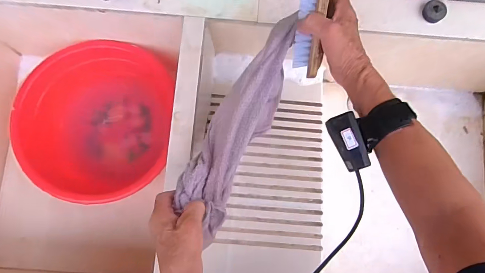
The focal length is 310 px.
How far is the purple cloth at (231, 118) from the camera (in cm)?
40.7
